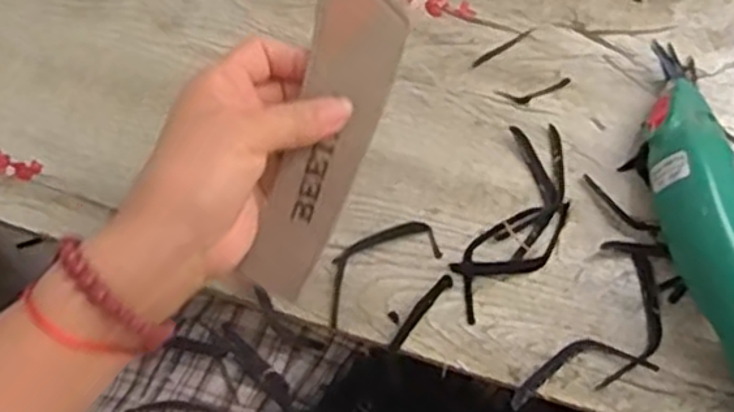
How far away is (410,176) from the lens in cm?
50.1

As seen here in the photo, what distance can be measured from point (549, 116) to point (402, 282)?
136 millimetres

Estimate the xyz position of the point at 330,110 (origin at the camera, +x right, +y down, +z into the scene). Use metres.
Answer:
(-0.017, -0.045, 0.399)

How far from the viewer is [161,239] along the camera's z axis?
360mm

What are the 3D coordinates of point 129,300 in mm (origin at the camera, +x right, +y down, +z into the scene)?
(-101, 40, 368)

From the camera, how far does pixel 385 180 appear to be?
499 mm

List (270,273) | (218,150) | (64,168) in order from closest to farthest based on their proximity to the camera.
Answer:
1. (218,150)
2. (270,273)
3. (64,168)

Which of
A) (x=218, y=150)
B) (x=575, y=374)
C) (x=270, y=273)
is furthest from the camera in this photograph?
(x=575, y=374)

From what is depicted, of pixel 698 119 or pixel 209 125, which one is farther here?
pixel 698 119

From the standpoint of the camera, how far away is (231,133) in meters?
0.371

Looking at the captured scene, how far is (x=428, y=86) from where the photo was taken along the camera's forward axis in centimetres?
52.0

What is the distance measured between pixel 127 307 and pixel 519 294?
8.62 inches

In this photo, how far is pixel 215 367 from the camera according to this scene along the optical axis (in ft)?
1.613

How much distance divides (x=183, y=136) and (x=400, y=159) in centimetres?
17.1

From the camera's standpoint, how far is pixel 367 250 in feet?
1.593

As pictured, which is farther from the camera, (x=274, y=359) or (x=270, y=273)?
(x=274, y=359)

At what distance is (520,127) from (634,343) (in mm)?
141

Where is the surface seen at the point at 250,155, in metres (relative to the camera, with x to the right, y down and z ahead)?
(-0.051, -0.022, 0.377)

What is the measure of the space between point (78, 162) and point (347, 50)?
199 mm

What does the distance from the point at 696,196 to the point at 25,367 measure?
337 millimetres

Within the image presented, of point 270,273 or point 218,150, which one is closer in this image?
point 218,150

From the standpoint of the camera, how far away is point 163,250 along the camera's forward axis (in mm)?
363

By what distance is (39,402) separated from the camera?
1.217 ft
